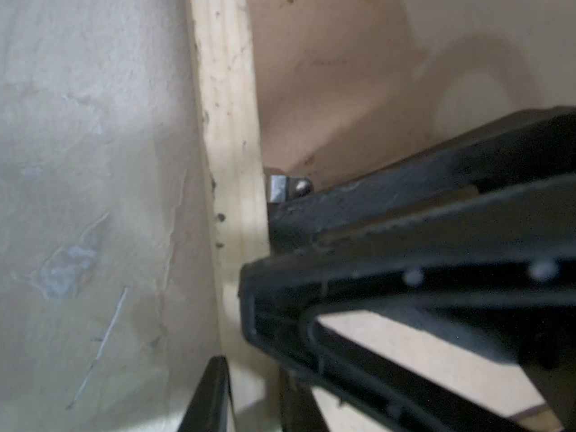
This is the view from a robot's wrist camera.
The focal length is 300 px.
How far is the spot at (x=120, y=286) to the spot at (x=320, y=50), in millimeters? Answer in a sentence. The segment joining the spot at (x=120, y=286) and the spot at (x=320, y=50) has a length of 92 millimetres.
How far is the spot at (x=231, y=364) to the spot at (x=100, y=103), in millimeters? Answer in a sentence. The segment joining the spot at (x=231, y=364) and the spot at (x=100, y=103) has a length of 79 millimetres.
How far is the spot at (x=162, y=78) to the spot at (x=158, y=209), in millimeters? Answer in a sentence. The segment joining the spot at (x=162, y=78) and the spot at (x=158, y=209) has a length of 36 millimetres.
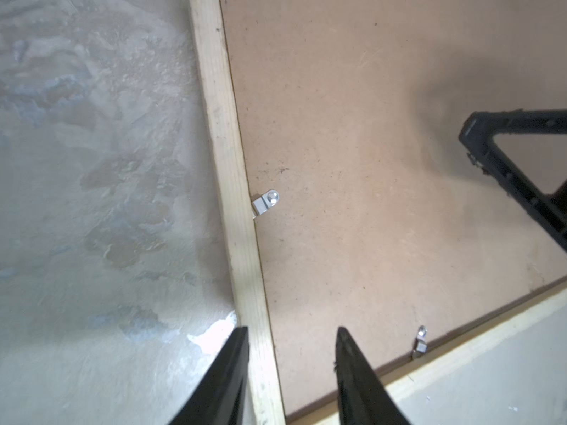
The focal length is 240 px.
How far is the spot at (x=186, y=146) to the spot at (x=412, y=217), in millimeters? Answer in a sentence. The segment joining the spot at (x=186, y=146) and the spot at (x=412, y=217) has a length of 160 millimetres.
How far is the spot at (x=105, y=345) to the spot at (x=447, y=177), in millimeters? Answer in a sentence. The segment joining the spot at (x=105, y=345) and the spot at (x=447, y=177) has a length of 245 millimetres.
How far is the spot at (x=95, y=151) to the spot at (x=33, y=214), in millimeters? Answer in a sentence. The segment joining the spot at (x=95, y=151) and the spot at (x=33, y=214) has a length of 37 millimetres.
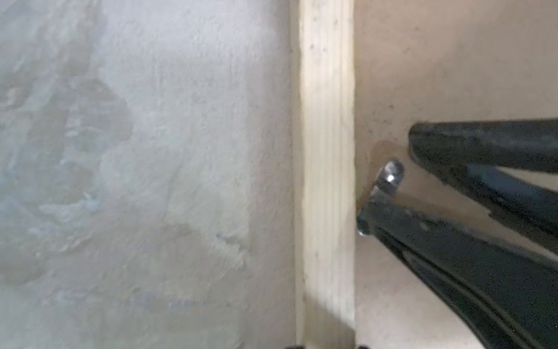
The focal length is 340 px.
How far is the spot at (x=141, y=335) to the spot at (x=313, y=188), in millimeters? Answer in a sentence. The segment joining the spot at (x=141, y=335) and the spot at (x=313, y=188) has a length of 69 millimetres.
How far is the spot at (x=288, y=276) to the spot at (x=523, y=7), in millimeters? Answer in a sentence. The segment joining the spot at (x=288, y=276) and the spot at (x=523, y=7) has a length of 117 millimetres.
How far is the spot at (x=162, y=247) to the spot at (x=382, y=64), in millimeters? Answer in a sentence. The segment joining the spot at (x=162, y=247) and the spot at (x=382, y=64) has a length of 86 millimetres.
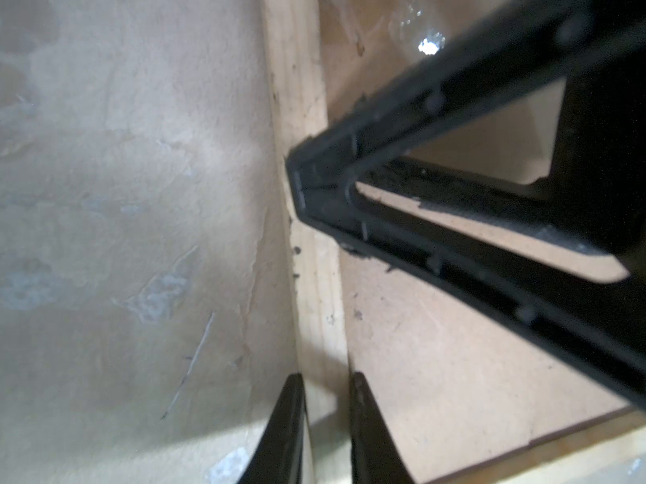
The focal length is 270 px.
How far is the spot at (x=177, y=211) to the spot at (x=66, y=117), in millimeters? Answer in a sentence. The segment joining the spot at (x=177, y=211) and the spot at (x=66, y=117) has a length of 39 millimetres.
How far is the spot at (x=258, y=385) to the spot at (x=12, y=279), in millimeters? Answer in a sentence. The segment joining the spot at (x=258, y=385) and the spot at (x=12, y=279) has a length of 83 millimetres.
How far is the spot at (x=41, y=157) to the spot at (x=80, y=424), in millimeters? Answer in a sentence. The segment joining the spot at (x=41, y=157) and the spot at (x=80, y=424) has a length of 82 millimetres.
